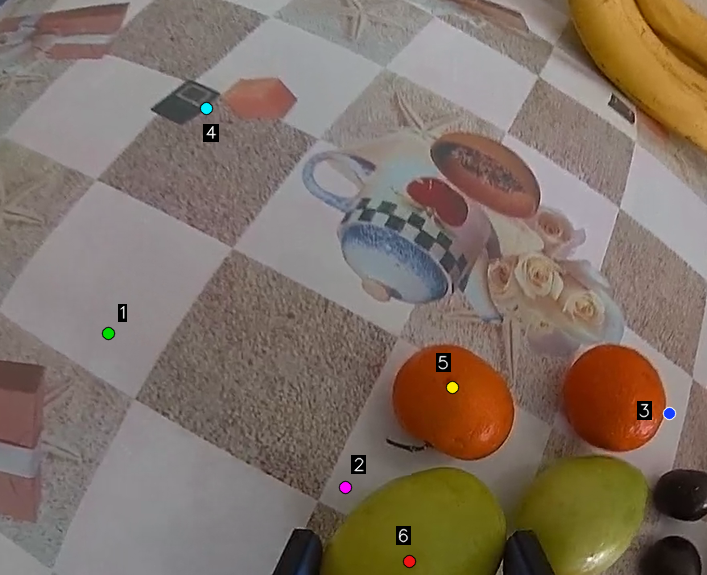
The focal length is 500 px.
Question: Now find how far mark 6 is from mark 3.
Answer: about 15.3 centimetres

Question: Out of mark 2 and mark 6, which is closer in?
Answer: mark 6

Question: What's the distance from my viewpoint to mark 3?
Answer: about 18.1 centimetres

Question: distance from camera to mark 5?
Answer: about 13.1 centimetres

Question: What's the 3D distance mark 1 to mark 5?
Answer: about 11.2 centimetres

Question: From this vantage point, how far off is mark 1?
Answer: about 15.1 centimetres

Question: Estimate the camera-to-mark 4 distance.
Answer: about 19.8 centimetres

